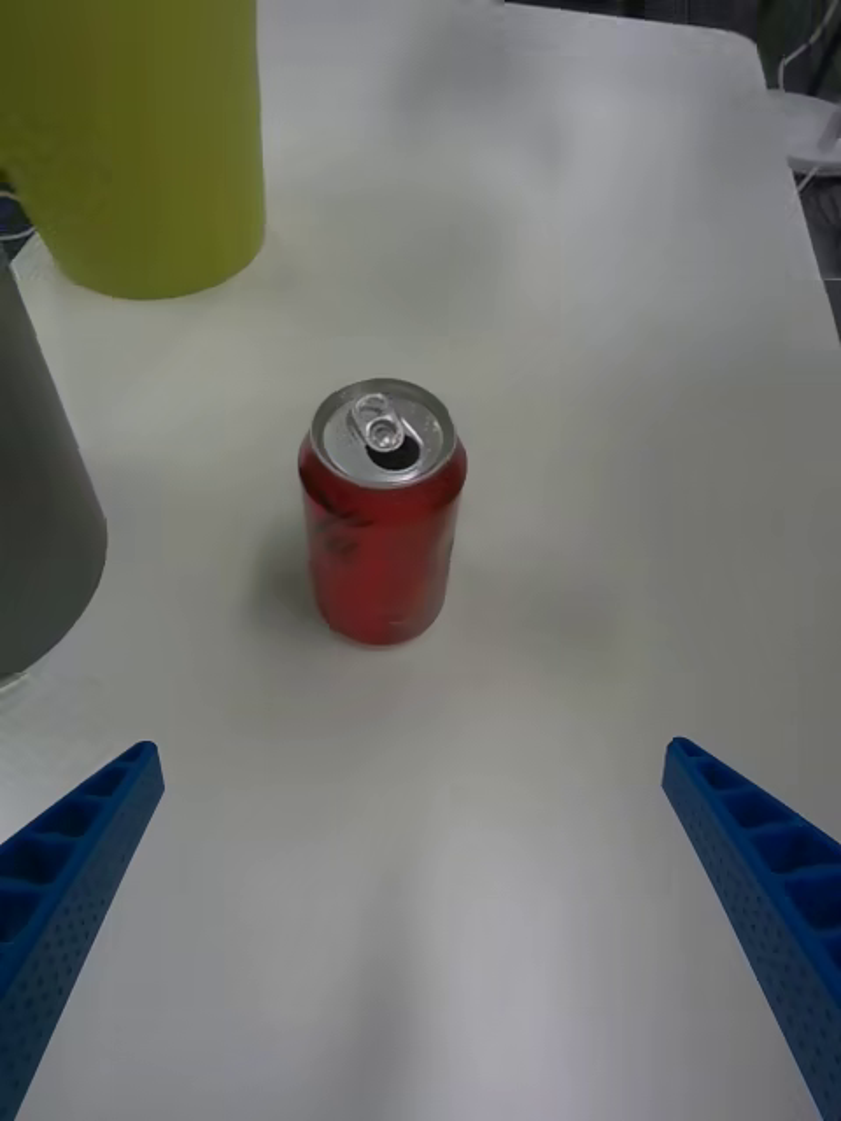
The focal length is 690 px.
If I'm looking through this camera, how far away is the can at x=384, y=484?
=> Around 24.8 centimetres
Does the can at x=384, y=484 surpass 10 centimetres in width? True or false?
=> False
